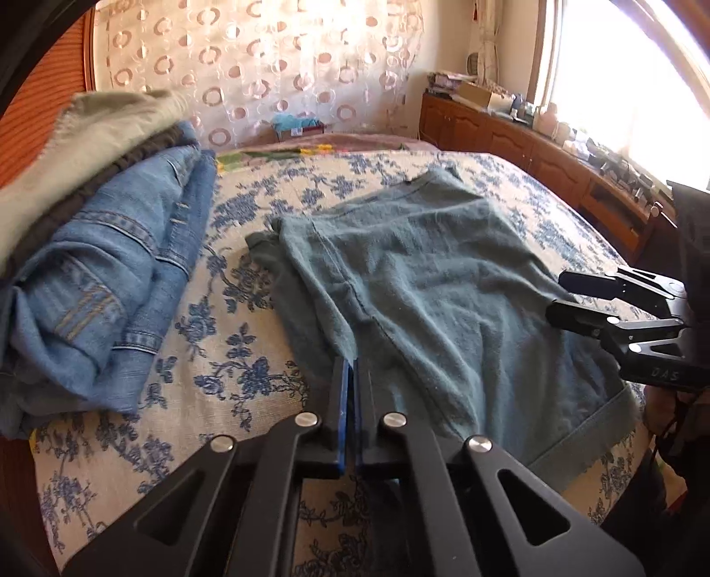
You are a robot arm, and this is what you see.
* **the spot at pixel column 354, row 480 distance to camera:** 0.10 m
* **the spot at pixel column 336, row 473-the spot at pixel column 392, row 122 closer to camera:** The spot at pixel column 336, row 473
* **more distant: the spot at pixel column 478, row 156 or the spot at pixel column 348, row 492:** The spot at pixel column 478, row 156
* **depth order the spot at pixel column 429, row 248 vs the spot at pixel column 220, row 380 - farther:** The spot at pixel column 429, row 248
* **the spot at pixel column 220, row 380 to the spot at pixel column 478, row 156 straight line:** 0.51 m
